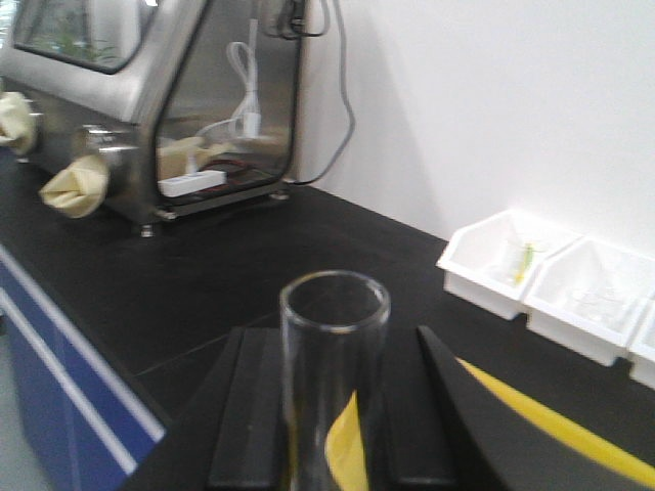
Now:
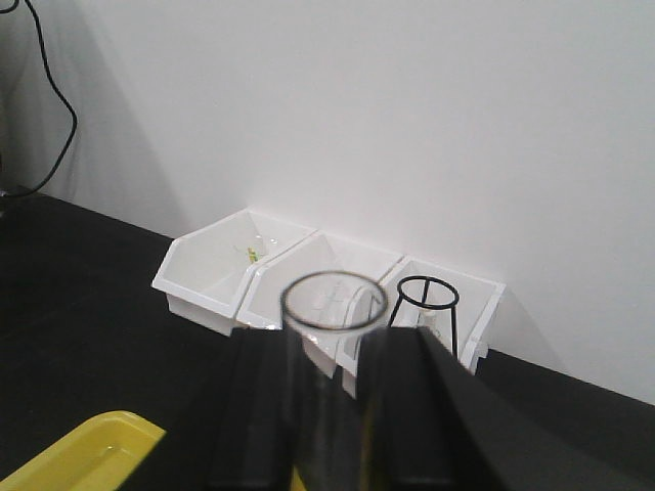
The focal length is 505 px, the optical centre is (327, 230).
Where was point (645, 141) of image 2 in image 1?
out of view
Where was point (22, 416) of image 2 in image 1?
hidden
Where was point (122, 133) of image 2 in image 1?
[393, 137]
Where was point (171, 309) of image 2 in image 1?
[447, 288]
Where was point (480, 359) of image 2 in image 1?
out of view
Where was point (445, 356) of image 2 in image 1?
on the gripper
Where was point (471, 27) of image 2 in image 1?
out of view
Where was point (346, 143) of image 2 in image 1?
[633, 157]
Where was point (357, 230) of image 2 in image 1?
[630, 239]
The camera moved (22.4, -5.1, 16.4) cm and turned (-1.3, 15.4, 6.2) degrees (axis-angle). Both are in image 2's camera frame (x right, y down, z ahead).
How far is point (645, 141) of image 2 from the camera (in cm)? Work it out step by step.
Match in image 1: out of view, so can't triangulate
Estimated depth ≈ 61.6 cm
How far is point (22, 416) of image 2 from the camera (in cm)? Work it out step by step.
Match in image 1: hidden, so can't triangulate
Estimated depth ≈ 58.3 cm
